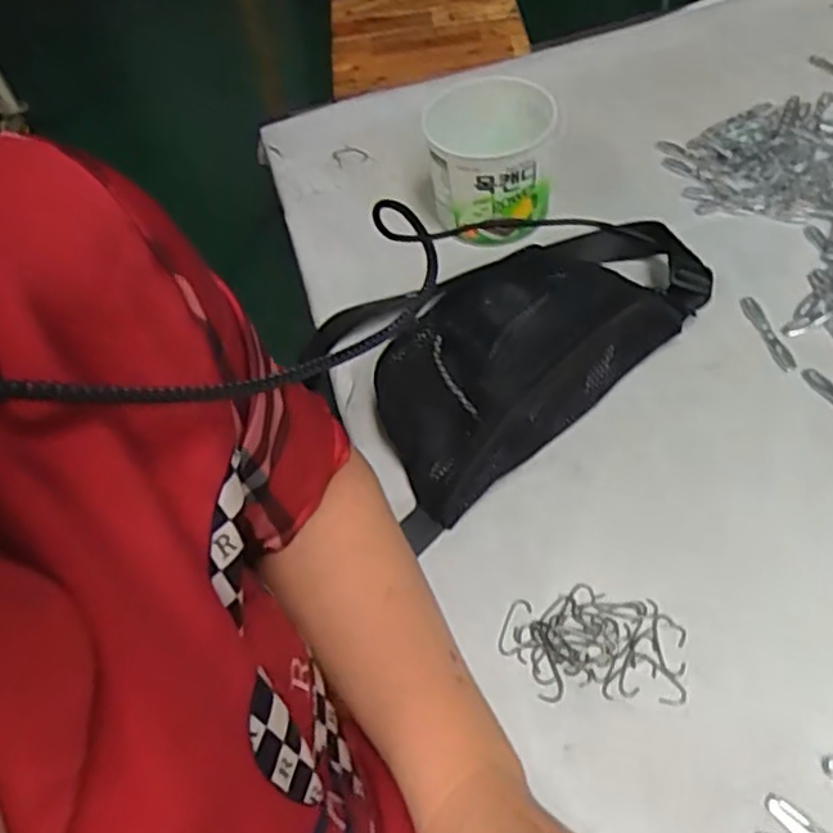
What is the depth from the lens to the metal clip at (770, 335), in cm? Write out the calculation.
Edge pixels: (743, 297), (791, 370)
Real size across the line of sight ≈ 6.1 cm
Apparent size = √((791 - 743)² + (370 - 297)²) = 87 px
Focal length ≈ 750 px
Distance = focal length × real size / apparent size = 750 × 6.1 / 87 = 52.6 cm
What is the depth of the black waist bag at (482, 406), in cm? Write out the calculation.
Edge pixels: (404, 532), (711, 272)
Real size across the line of sight ≈ 27.2 cm
Apparent size = √((711 - 404)² + (532 - 272)²) = 402 px
Distance = focal length × real size / apparent size = 750 × 27.2 / 402 = 50.7 cm
